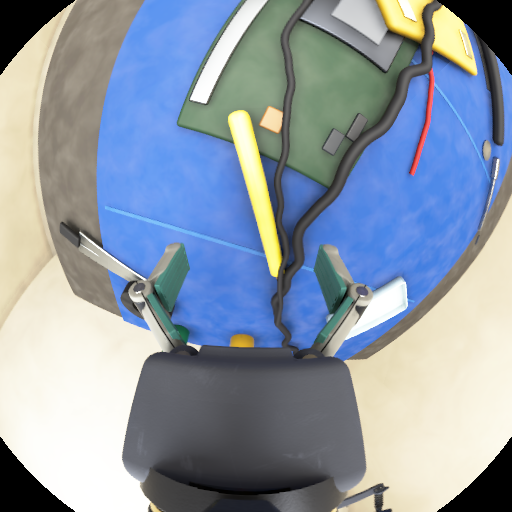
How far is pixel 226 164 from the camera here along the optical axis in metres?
0.19

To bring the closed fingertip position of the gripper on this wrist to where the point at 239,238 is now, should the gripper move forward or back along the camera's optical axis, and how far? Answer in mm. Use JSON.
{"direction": "forward", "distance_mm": 114}

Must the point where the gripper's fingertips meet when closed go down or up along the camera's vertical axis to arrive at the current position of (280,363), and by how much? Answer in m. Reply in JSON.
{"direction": "down", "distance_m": 0.033}

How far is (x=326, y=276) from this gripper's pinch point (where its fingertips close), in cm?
5.5

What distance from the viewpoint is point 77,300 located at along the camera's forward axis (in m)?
1.06

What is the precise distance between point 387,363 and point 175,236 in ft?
5.02

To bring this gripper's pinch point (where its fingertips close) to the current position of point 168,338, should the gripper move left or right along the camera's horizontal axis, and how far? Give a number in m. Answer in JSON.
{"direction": "left", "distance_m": 0.035}

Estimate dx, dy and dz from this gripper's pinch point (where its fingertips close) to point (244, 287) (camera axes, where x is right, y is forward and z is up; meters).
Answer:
(-0.016, 0.172, -0.052)

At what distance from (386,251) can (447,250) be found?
0.637 ft

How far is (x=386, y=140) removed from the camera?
159mm

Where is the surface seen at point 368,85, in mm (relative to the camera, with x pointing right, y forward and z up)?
(119, 115, 181)

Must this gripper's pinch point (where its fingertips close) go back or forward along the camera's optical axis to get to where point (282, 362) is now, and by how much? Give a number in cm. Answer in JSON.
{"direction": "back", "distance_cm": 8.4}

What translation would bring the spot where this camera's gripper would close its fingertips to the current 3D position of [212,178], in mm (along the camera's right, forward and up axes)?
(-47, 64, 89)

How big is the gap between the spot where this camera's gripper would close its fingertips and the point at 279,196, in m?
0.09

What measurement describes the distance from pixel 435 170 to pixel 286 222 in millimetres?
252

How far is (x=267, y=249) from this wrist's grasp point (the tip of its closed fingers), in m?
0.10

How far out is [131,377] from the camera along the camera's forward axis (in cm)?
89.4

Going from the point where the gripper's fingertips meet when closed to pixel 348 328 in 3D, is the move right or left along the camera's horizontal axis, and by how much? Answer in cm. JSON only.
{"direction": "right", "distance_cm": 5.0}

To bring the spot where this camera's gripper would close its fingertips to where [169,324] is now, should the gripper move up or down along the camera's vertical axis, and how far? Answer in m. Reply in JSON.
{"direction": "down", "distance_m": 0.030}

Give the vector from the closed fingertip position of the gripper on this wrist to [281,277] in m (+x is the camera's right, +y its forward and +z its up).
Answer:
(0.039, 0.124, -0.030)
